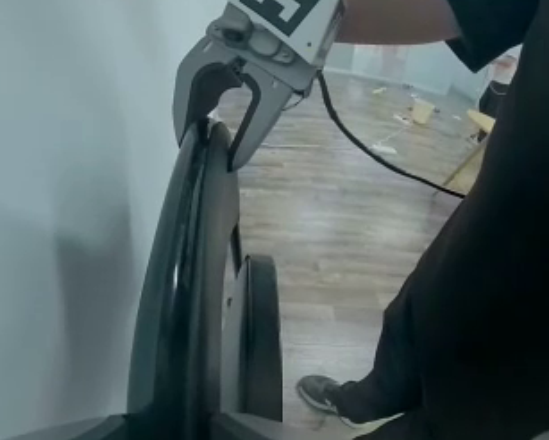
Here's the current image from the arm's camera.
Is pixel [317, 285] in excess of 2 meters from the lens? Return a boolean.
false
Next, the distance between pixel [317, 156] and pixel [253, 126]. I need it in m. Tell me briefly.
2.16 meters
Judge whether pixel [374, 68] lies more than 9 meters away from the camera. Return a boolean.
false
